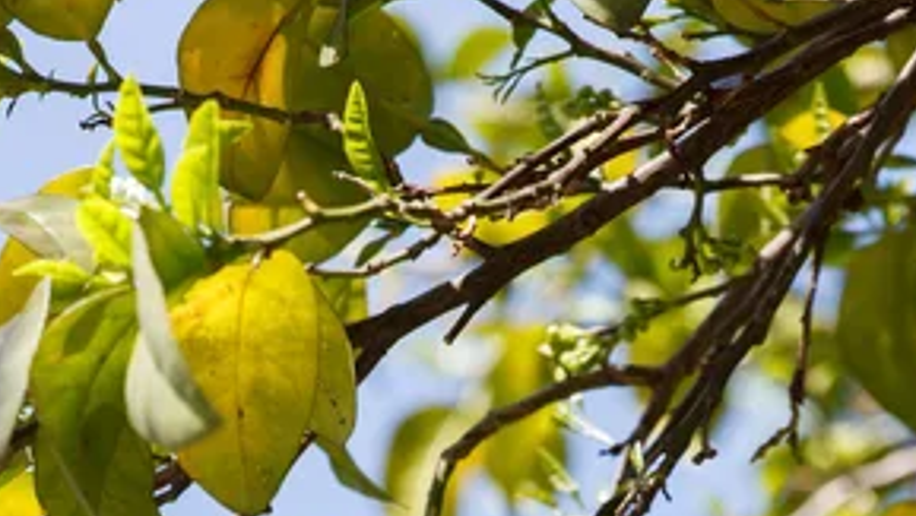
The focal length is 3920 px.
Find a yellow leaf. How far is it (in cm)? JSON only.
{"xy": [261, 375], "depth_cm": 112.2}
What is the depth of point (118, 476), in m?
1.109
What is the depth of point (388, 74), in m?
1.346
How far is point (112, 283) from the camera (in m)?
1.084
